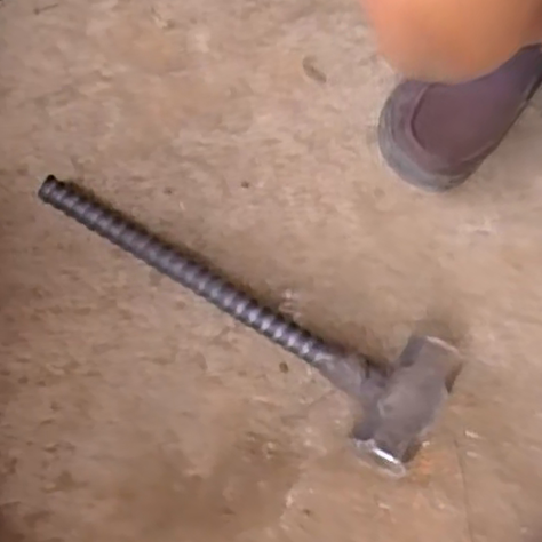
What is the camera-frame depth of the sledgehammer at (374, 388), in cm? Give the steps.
Opposite edges: (38, 194), (458, 373)
Physical size across the view ≈ 39.2 cm
Size in the image = √((458 - 38)² + (373 - 194)²) = 457 px
Focal length ≈ 760 px
Depth = focal length × physical size / size in the image = 760 × 39.2 / 457 = 65.2 cm
